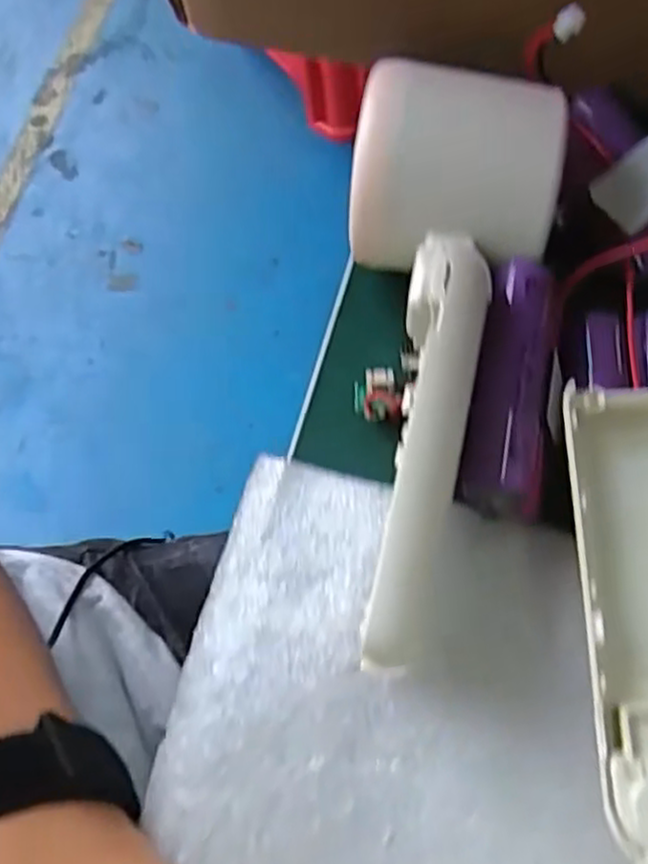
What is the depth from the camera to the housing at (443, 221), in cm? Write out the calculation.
Edge pixels: (470, 72), (367, 667)
True size across the view ≈ 16.1 cm
Size in pixels = √((470 - 367)² + (667 - 72)²) = 604 px
Focal length ≈ 760 px
Distance from the camera = focal length × true size / size in pixels = 760 × 16.1 / 604 = 20.3 cm
